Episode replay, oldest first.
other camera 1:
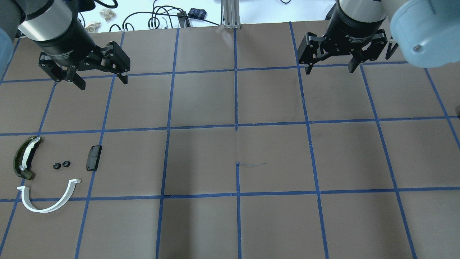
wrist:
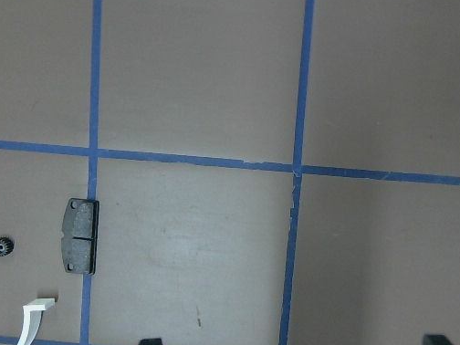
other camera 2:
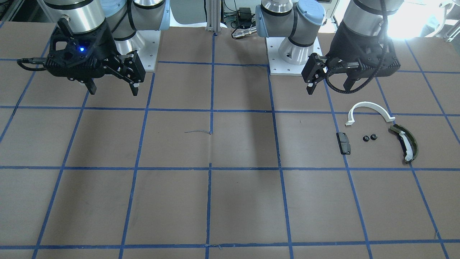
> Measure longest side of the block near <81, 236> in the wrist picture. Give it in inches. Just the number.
3.5
